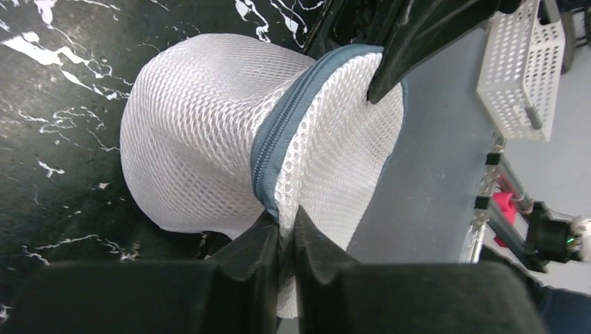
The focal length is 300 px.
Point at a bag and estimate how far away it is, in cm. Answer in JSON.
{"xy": [257, 135], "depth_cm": 11.5}
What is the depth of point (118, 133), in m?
0.238
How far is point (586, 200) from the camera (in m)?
1.515
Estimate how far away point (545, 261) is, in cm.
74.1
